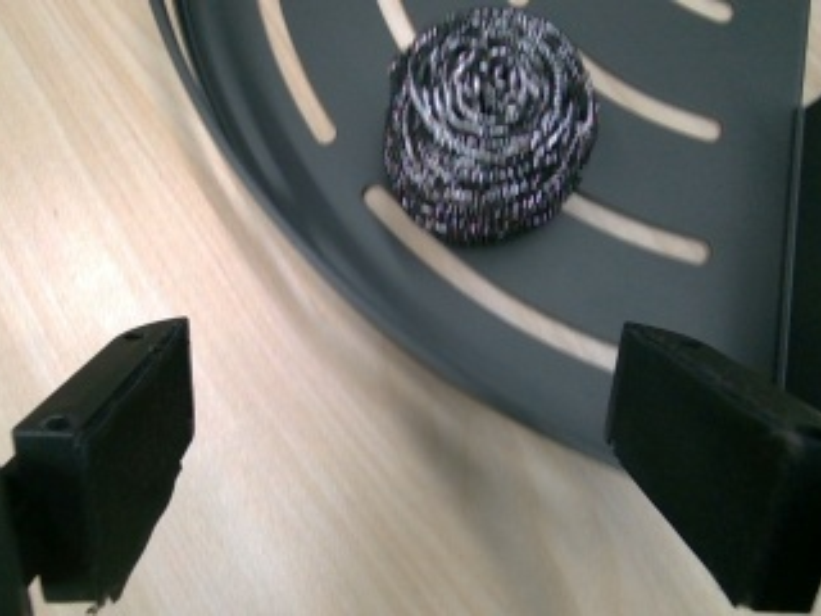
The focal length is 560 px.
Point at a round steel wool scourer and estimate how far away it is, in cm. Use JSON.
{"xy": [491, 124], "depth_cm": 14.8}
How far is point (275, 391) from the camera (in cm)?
18.2
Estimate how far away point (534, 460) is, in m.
0.172
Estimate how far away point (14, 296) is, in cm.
19.4
